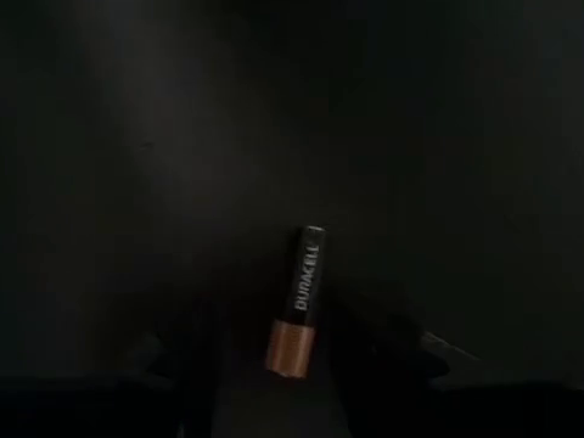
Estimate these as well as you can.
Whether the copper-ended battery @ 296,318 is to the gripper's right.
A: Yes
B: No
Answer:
A
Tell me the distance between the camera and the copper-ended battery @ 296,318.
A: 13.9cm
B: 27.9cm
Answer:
A
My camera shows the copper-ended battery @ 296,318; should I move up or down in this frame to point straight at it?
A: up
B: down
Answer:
B
